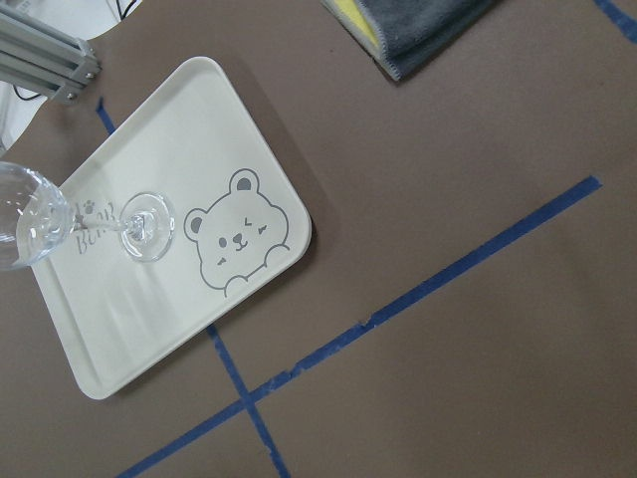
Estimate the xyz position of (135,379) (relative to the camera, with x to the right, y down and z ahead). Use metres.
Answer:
(-0.183, 0.142, 0.457)

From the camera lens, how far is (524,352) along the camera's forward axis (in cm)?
31.8

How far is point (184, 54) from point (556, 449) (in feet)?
1.501

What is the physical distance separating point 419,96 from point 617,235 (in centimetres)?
16.9

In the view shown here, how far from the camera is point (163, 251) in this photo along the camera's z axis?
1.469ft

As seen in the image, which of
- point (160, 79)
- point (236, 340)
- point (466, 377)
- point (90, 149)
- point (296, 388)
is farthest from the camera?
point (90, 149)

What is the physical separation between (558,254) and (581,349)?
0.064 meters

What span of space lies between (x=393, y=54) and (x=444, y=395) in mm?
257

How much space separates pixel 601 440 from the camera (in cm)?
29.7

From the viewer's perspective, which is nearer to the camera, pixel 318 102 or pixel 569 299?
pixel 569 299

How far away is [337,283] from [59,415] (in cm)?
35.9

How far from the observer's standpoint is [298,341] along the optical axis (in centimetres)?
38.7

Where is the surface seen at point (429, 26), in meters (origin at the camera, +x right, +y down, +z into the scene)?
(0.080, -0.154, 0.336)

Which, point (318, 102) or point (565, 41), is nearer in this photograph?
point (565, 41)

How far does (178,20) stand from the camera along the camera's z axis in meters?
0.456

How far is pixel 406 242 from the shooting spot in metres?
0.355

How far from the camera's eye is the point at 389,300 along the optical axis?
1.173 feet

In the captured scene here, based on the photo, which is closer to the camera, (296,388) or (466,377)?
(466,377)

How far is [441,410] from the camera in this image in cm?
33.8

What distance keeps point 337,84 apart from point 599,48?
0.620 ft

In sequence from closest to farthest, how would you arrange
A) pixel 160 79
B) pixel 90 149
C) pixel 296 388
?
pixel 296 388, pixel 160 79, pixel 90 149

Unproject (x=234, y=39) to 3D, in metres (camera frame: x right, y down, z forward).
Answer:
(-0.079, -0.184, 0.428)

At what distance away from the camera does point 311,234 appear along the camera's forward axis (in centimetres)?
38.0
